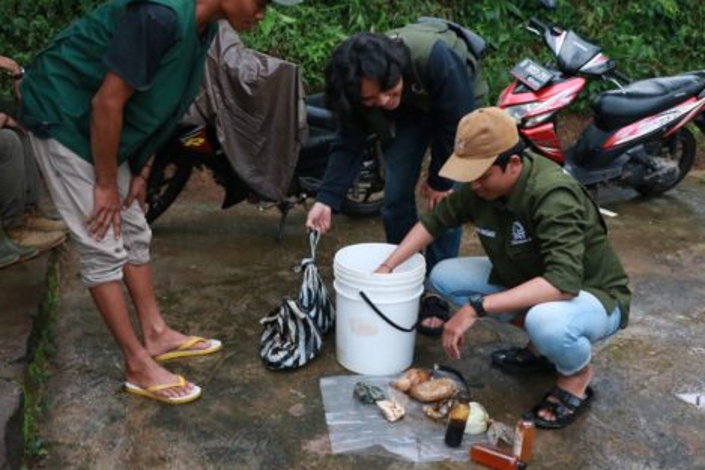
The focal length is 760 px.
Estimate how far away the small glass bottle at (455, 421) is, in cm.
273.6
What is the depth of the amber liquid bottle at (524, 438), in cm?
264.8
